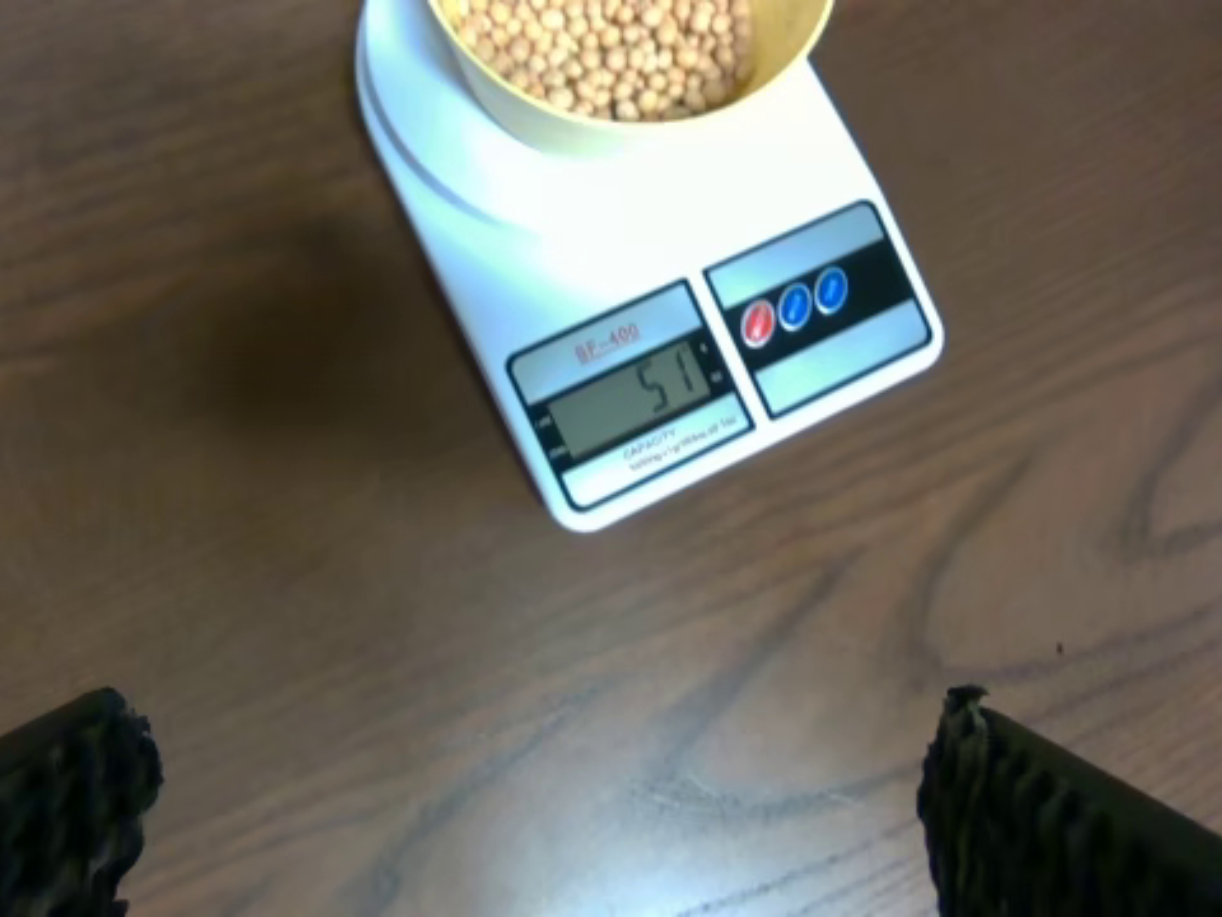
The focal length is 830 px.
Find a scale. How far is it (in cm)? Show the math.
Position in the image: (686, 291)
Edges: (442, 284), (828, 100)
Apparent size = √((828 - 442)² + (284 - 100)²) = 428 px
Real size ≈ 15.1 cm
Distance from the camera = focal length · real size / apparent size = 830 · 15.1 / 428 = 29.3 cm
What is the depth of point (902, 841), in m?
0.270
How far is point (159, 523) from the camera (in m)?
0.268
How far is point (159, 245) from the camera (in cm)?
28.4
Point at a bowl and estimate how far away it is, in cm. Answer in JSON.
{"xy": [596, 136], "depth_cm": 22.8}
